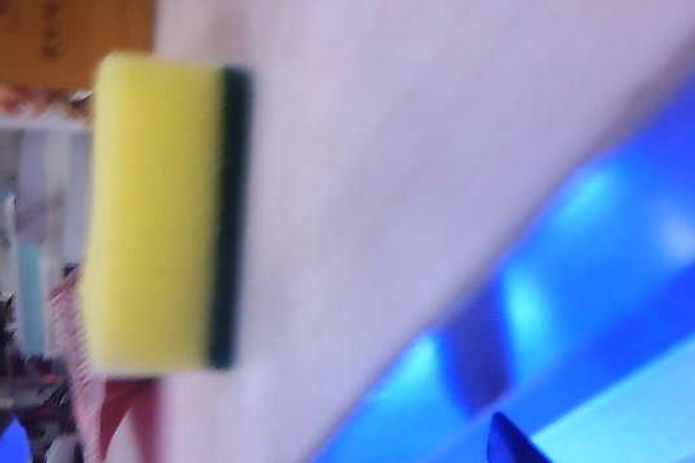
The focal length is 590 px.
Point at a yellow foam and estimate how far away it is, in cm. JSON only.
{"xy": [148, 269], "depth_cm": 13.4}
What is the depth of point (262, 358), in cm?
12.0
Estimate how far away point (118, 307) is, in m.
0.134
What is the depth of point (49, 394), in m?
1.151
